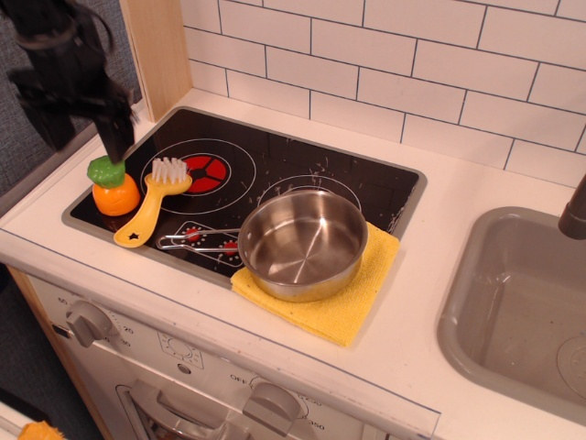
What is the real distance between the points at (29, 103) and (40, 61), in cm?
4.9
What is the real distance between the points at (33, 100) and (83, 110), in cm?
4.1
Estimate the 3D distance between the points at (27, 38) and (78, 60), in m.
0.036
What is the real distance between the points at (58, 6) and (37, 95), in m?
0.086
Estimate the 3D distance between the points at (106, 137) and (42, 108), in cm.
5.9
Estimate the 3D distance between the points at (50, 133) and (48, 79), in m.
0.061
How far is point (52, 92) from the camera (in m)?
0.406
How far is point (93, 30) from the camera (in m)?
0.404
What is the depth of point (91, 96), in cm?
40.1
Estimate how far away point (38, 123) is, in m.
0.435
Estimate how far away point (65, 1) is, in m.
0.361
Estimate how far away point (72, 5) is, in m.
0.375
